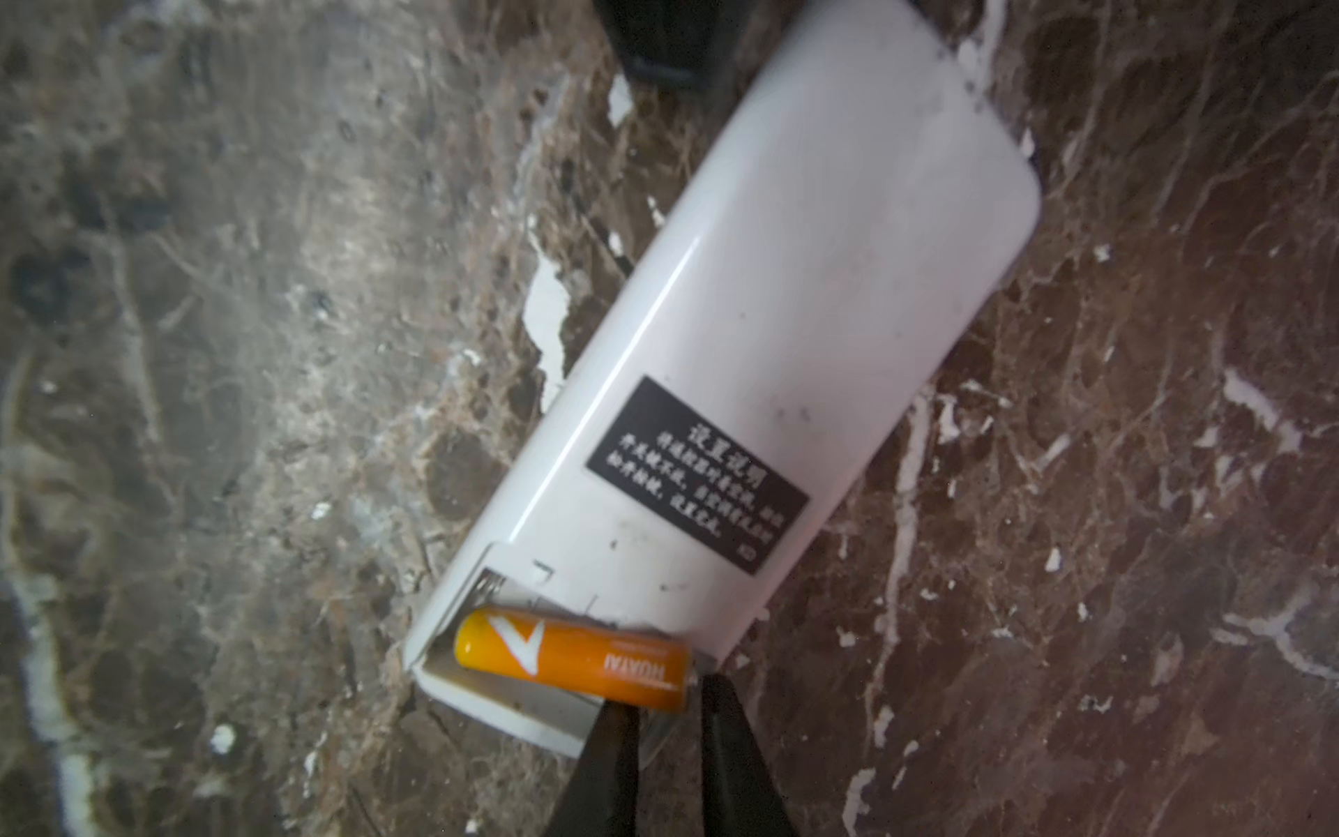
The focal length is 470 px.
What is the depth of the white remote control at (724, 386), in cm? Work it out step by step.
Real size ≈ 5.2 cm
Edge pixels: (609, 310), (859, 476)
Size in the image = √((859 - 609)² + (476 - 310)²) = 300 px
Distance from the camera = focal length × real size / size in the image = 470 × 5.2 / 300 = 8.1 cm
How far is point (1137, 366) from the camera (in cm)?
11.6
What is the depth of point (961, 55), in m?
0.092
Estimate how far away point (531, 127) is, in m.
0.081
